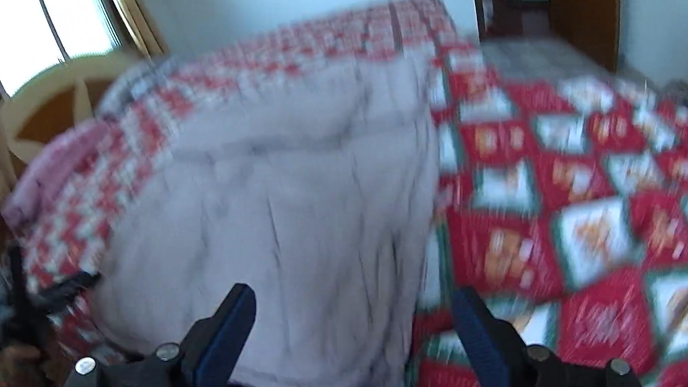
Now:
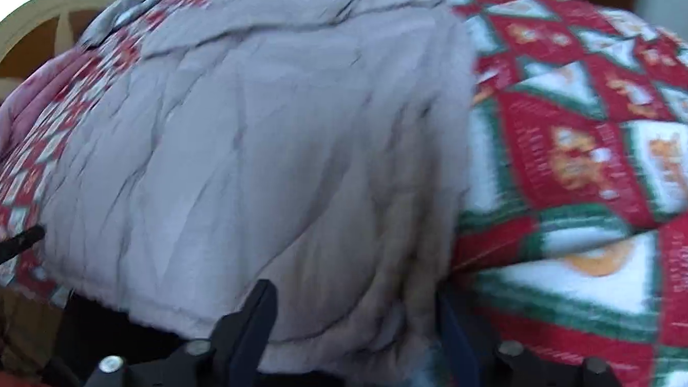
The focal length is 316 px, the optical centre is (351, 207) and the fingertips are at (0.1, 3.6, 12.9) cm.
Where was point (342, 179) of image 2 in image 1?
[346, 287]
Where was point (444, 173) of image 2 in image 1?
[405, 287]
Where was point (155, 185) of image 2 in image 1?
[213, 282]
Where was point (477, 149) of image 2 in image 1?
[430, 263]
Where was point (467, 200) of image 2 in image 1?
[421, 300]
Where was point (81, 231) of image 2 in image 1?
[146, 309]
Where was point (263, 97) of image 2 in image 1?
[288, 216]
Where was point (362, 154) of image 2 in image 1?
[358, 269]
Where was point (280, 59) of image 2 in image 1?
[297, 178]
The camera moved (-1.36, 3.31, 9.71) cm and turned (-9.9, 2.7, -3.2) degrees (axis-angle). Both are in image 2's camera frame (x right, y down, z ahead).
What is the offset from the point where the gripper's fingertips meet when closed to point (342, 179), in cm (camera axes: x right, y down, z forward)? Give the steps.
In image 1: (346, 287)
Lens distortion: small
Without the rotation = (346, 287) rotated by (9.9, -2.7, 3.2) degrees = (329, 230)
Disparity in y = 230 − 179 = 51 px
Pixels from centre = 230 − 207 = 23 px
Depth = (focal length × move down − pixels from centre × move ahead) ÷ disparity = (316 × 3.31 − 23 × 9.71) ÷ 51 = (1045.96 − 223.33) ÷ 51 = 822.63 ÷ 51 = 16.1 cm
Right of the camera = (x − centre x) × depth ÷ focal length = (342 − 351) × 16.1 ÷ 316 = -0.5 cm
Down from the camera = (y − centre y) × depth ÷ focal length = (179 − 207) × 16.1 ÷ 316 = -1.4 cm
From the fingertips = (right, down, depth) − fingertips = (-0.5, -1.4, 16.1) − (0.1, 3.6, 12.9) = (-0.6, -5.0, 3.2) cm
Is that point where the fingertips would close? no
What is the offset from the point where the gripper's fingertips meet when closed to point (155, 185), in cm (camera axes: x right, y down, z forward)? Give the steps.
In image 1: (213, 282)
Lens distortion: too large to triangulate
Estimated depth ≈ 20.1 cm
Right of the camera ≈ -14.5 cm
Down from the camera ≈ -1.6 cm
From the fingertips = (right, down, depth) − fingertips = (-14.5, -1.6, 20.1) − (0.1, 3.6, 12.9) = (-14.6, -5.2, 7.2) cm
Is that point where the fingertips would close? no
